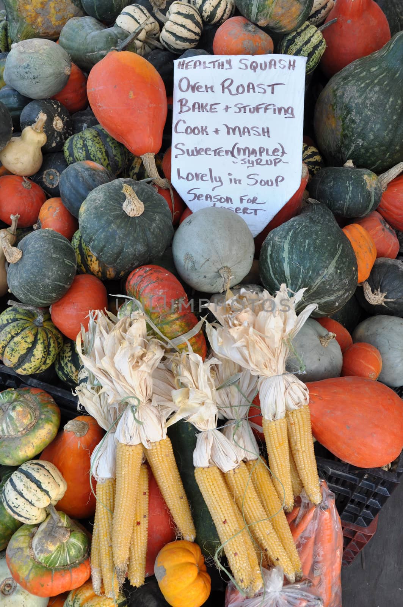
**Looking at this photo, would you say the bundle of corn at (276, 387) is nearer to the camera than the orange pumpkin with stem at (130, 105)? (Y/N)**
Y

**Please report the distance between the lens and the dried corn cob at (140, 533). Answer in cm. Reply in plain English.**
Close to 72.1 cm.

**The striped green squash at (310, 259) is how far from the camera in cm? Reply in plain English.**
The depth is 82.3 cm.

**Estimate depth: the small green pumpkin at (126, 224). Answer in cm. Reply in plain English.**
Looks like 81.9 cm.

